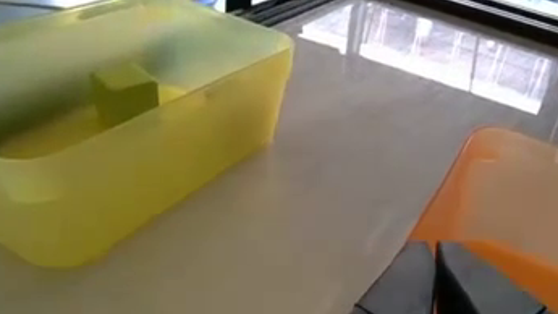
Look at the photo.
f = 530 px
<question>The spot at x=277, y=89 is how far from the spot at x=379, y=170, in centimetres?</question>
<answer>roughly 8.3 cm</answer>
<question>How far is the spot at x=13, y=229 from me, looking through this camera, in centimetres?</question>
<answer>I'd say 24.8 cm.</answer>
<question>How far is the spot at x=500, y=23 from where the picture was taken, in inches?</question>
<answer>Estimated at 23.3 in.</answer>
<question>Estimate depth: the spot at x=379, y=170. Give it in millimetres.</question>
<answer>That's 339 mm.</answer>
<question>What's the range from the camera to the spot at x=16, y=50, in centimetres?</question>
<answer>About 32.1 cm.</answer>
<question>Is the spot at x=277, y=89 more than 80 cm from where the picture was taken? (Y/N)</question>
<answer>N</answer>
